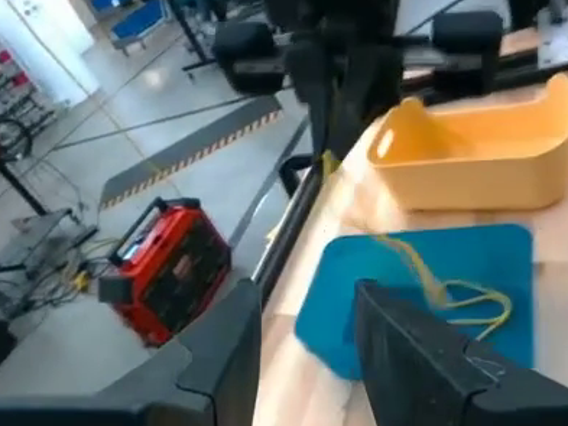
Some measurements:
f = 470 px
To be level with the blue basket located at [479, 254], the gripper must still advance 0.280 metres.
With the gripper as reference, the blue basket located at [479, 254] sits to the right.
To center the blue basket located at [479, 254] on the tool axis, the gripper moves 0.177 metres to the right and 0.117 metres down.
